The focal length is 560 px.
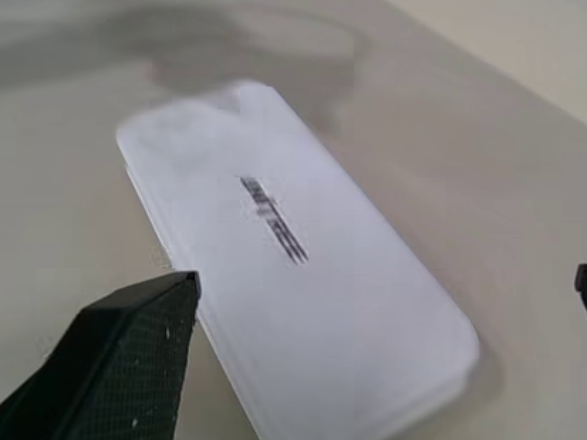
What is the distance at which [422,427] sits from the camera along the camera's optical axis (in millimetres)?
196

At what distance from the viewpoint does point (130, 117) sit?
0.338 metres

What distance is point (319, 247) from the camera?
0.250 metres

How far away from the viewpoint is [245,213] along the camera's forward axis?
10.55 inches

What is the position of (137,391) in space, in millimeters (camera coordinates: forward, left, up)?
(74, 20, -22)

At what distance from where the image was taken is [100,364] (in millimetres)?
67

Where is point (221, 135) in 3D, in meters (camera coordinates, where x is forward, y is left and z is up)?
(0.306, 0.038, 0.045)

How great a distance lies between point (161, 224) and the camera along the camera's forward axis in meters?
0.268

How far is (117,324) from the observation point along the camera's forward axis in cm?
7.3

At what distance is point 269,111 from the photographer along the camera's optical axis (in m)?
0.315

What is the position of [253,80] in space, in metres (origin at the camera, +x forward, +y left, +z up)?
(0.359, 0.024, 0.087)

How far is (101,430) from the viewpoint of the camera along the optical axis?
64mm
